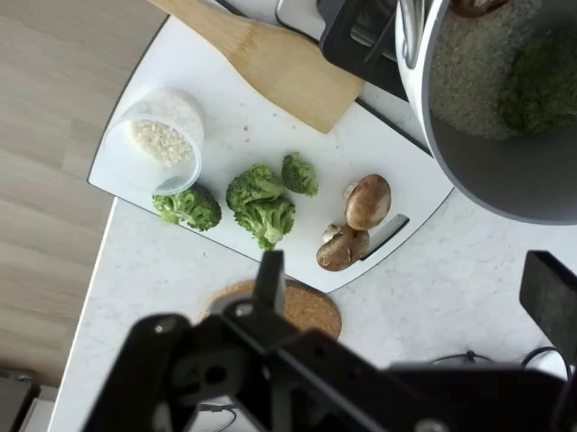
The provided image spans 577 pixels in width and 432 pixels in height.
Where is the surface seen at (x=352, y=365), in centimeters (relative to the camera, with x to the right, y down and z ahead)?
(1.3, 3.0, 8.7)

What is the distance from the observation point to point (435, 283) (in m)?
0.535

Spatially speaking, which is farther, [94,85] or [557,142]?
[94,85]

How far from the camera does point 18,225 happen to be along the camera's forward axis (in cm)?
172.8

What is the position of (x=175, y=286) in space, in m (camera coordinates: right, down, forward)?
(-0.134, 0.084, 0.535)

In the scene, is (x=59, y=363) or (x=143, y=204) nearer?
(x=143, y=204)

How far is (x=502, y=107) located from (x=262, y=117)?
0.190m

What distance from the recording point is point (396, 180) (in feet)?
1.396

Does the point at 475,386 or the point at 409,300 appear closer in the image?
the point at 475,386

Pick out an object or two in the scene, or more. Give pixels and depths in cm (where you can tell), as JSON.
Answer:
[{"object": "wooden spatula", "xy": [292, 66], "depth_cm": 34.3}, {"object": "pot", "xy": [555, 186], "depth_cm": 27.1}, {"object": "white cutting board", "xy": [225, 144], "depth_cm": 39.6}, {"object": "clear cup", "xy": [187, 119]}]

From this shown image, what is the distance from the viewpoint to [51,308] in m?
2.038

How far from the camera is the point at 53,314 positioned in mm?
2063

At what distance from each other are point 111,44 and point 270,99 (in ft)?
3.690

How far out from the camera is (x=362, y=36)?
0.299 meters

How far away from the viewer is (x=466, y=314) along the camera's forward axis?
57.7 centimetres

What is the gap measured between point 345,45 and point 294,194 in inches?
6.50

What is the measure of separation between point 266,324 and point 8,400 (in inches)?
103.15

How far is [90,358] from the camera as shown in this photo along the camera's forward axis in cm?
62.9
